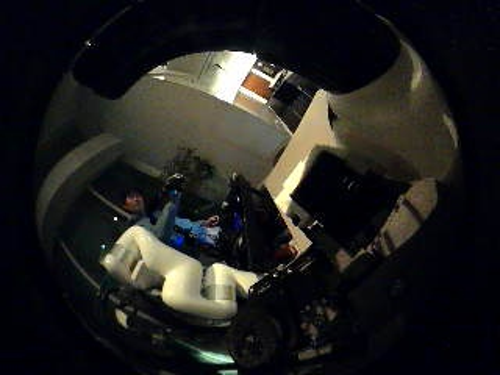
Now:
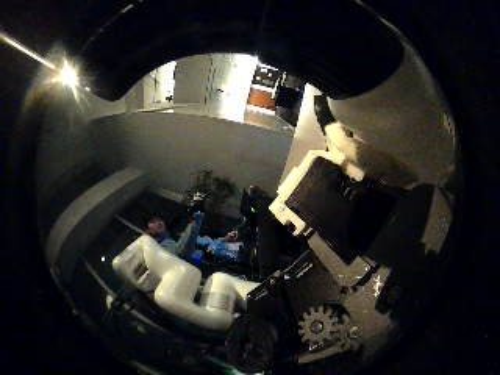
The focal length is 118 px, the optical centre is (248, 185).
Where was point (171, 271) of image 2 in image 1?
[176, 267]
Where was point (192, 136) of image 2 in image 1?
[180, 109]
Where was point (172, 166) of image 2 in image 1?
[151, 138]
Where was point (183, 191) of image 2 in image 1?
[159, 166]
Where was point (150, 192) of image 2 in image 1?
[124, 163]
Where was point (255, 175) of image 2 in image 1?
[237, 160]
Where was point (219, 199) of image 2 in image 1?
[197, 179]
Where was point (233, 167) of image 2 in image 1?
[216, 149]
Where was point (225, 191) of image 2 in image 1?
[205, 172]
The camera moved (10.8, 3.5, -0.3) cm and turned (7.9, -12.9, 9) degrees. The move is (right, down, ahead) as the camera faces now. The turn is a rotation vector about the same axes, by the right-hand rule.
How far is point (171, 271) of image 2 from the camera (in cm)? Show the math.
Same point in image 1: (176, 267)
Lens distortion: too large to triangulate
Estimated depth ~ 22.2 cm
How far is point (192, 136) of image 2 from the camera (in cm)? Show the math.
Same point in image 1: (180, 109)
Lens distortion: too large to triangulate
Estimated depth ~ 181.3 cm
